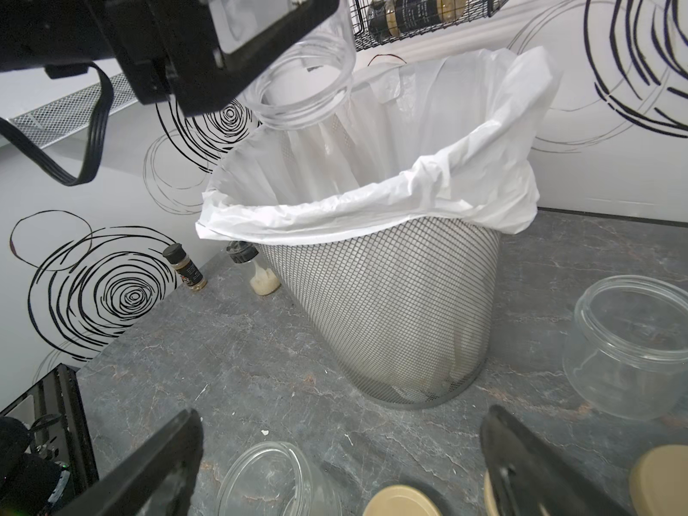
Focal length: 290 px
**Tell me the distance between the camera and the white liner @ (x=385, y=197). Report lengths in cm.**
14.4 centimeters

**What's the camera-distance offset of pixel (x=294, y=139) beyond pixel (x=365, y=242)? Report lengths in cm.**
16.2 centimeters

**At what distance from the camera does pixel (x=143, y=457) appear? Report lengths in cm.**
7.1 centimeters

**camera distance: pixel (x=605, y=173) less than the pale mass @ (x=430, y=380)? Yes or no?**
no

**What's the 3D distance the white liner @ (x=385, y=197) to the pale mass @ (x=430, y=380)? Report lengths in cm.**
22.8 centimeters

